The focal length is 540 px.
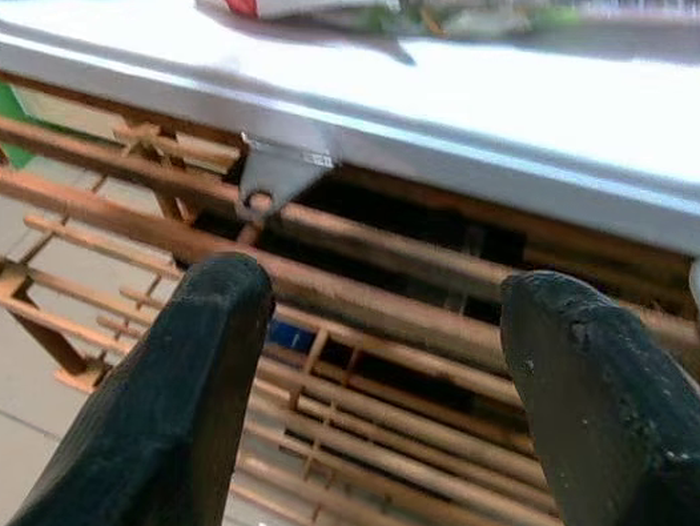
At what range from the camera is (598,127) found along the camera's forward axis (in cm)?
20.4

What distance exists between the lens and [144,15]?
0.860ft

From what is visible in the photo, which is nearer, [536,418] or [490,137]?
[536,418]

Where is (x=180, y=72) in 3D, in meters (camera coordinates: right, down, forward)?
(-0.078, -0.088, 0.242)

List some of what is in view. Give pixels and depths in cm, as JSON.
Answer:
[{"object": "wooden rack", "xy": [355, 308], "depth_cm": 21.0}]

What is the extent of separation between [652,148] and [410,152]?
0.090 meters

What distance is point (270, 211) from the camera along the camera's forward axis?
0.748ft

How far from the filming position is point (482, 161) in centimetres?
21.1

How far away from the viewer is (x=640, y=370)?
65mm

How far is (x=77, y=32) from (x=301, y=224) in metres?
0.151

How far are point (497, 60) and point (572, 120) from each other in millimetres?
46

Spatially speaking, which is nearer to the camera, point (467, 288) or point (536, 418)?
point (536, 418)

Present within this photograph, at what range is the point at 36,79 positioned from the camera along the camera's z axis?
0.288 metres

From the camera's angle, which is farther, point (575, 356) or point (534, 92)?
point (534, 92)

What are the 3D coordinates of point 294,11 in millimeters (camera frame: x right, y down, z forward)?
(-27, -123, 256)

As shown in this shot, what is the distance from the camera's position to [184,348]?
6.6 cm

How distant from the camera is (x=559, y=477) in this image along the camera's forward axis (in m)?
0.083

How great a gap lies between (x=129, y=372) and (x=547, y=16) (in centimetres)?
22.4
